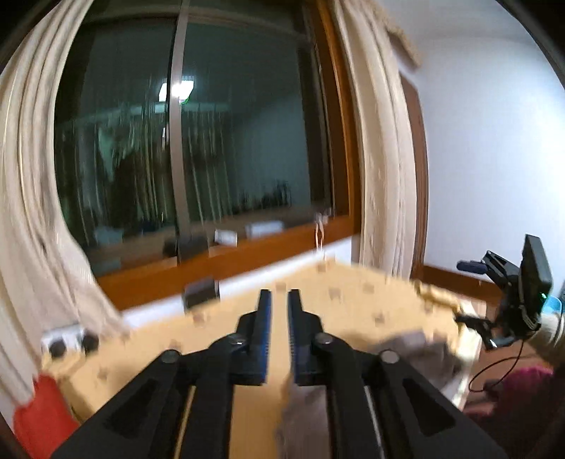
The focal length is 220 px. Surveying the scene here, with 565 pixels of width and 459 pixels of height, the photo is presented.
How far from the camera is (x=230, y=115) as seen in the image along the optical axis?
70.4cm

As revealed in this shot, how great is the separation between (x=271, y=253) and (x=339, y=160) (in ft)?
1.92

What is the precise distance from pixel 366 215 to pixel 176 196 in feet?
2.81

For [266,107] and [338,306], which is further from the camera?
[266,107]

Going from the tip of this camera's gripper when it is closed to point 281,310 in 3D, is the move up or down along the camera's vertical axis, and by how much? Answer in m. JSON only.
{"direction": "down", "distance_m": 0.176}

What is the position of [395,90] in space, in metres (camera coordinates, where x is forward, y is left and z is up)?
(0.839, -0.632, 0.790)

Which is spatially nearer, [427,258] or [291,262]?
[291,262]

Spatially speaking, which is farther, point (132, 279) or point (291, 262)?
point (291, 262)

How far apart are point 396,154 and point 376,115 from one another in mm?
213

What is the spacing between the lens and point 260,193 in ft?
2.81

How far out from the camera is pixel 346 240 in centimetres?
103.4

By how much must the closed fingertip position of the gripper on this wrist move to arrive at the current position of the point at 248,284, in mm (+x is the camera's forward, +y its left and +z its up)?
(606, 104, -125)

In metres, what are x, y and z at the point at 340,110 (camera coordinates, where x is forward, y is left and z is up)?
(0.888, -0.301, 0.613)

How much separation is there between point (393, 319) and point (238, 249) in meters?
0.51

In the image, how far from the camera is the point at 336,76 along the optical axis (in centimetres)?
82.5

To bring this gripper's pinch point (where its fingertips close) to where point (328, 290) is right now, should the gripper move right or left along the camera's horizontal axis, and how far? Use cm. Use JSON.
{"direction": "right", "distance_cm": 16.6}

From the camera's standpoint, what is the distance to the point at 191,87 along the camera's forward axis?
0.58m

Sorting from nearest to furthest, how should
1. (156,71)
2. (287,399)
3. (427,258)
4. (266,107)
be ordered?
(287,399) → (156,71) → (266,107) → (427,258)

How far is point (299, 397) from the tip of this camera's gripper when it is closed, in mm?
314

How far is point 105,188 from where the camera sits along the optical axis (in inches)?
20.32

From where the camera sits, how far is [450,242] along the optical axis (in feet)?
5.92

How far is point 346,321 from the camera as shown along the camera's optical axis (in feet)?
1.72

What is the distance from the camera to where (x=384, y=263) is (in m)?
1.04

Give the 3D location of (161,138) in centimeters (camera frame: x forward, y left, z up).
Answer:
(58.9, 38.7, 33.0)

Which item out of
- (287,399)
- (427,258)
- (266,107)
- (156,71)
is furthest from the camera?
(427,258)

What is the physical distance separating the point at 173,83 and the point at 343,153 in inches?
31.51

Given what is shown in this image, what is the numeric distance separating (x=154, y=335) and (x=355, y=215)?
39.06 inches
